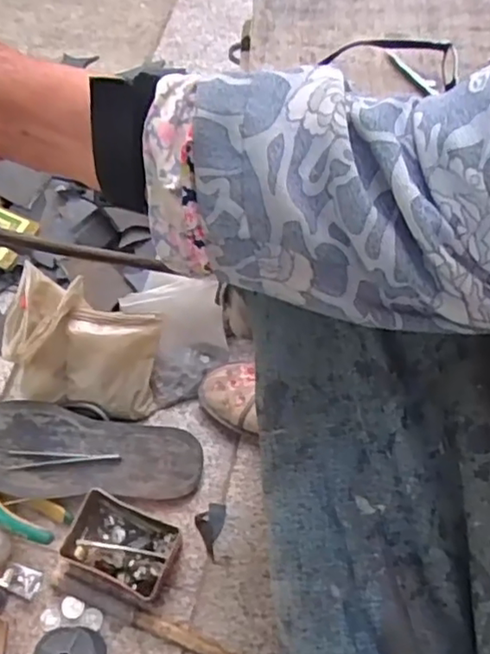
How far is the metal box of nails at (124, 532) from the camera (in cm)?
69.5
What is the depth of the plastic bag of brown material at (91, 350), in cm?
73.5
